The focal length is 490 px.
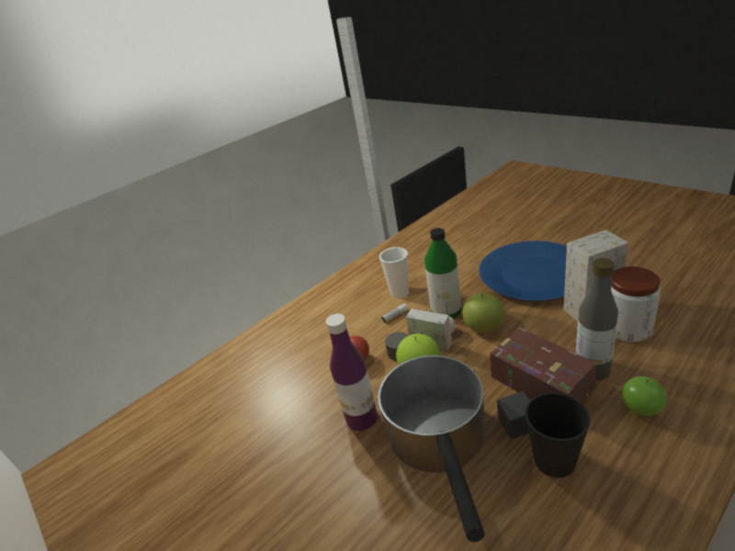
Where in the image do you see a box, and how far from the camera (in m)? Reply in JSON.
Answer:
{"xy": [541, 366], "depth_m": 0.840}

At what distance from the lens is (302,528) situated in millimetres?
740

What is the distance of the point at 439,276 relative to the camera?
102.2 cm

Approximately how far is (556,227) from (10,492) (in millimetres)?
1304

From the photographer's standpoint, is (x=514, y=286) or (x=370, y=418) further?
(x=514, y=286)

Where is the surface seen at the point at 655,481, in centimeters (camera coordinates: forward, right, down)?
(70.5, 41.4, 29.7)

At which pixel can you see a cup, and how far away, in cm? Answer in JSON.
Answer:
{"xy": [557, 424], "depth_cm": 76.1}

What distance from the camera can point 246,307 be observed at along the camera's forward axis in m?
2.562

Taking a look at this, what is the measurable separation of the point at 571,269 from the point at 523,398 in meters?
0.304

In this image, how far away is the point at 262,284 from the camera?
272.5 centimetres

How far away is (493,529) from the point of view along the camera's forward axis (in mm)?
689

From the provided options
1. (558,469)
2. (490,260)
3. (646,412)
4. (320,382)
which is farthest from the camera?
(490,260)

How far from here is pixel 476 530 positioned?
0.571 metres

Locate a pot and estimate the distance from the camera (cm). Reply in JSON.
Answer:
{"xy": [435, 409], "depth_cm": 87.9}

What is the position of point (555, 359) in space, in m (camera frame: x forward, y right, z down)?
(0.848, 0.325, 0.145)

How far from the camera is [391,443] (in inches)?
31.73

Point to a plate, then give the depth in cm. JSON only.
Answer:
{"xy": [526, 270], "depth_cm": 117.9}

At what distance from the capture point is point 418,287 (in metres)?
1.205

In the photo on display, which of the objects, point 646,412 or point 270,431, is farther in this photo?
point 270,431

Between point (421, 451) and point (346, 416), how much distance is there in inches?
6.47

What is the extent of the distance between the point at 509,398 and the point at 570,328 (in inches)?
10.61
